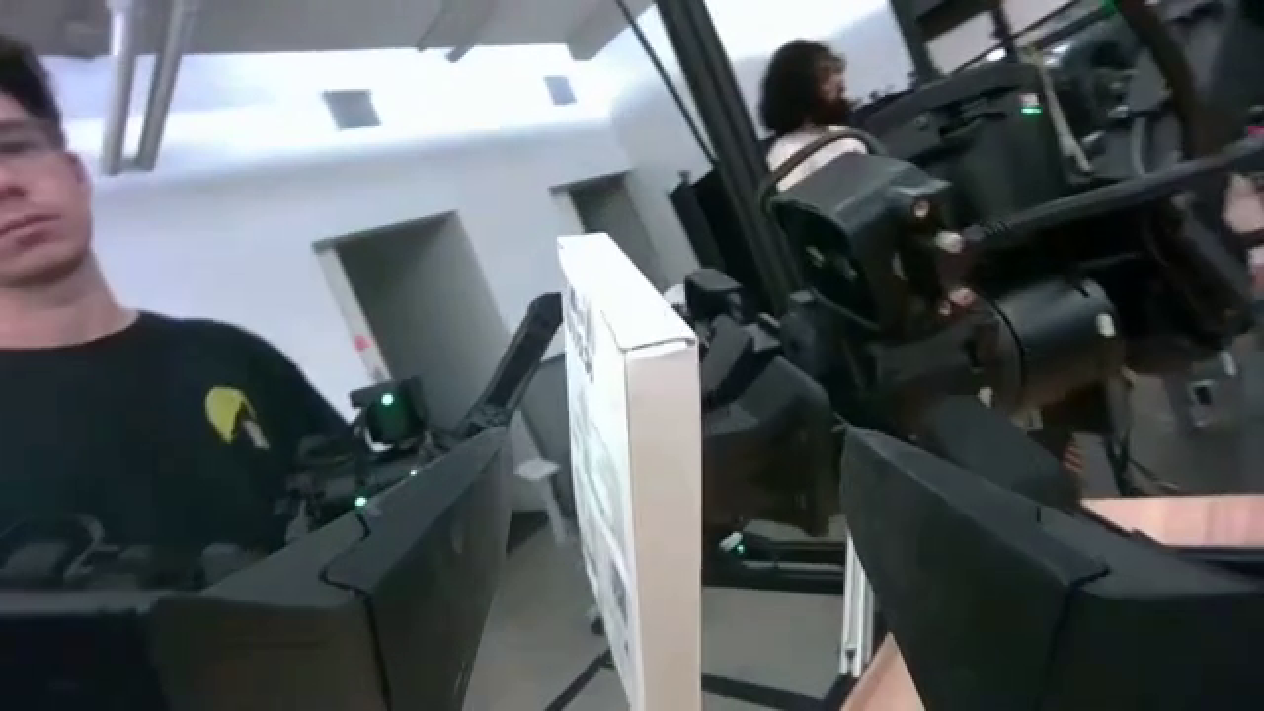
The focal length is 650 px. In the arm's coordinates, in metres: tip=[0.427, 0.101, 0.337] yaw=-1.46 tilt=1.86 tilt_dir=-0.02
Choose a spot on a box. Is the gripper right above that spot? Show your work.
Box: pixel (632, 474)
Where the gripper would land: (688, 466)
Error right in the image ≈ -0.009 m
Error up in the image ≈ 0.008 m
Image right, in the arm's axes = (cos(yaw), sin(yaw)) = (cos(-1.46), sin(-1.46)) = (0.111, -0.994)
Image up, in the arm's axes = (-sin(yaw), cos(yaw)) = (0.994, 0.111)
Move = error right × image right + error up × image up = -0.009 × (0.111, -0.994) + 0.008 × (0.994, 0.111) = (0.007, 0.010) m
Goal = tip + move = (0.427, 0.101) + (0.007, 0.010) = (0.434, 0.111) m
Distance to move = √(0.007² + 0.010²) = 0.012 m
Lined up (within 0.02 m)? 0.012 < 0.02, so yes
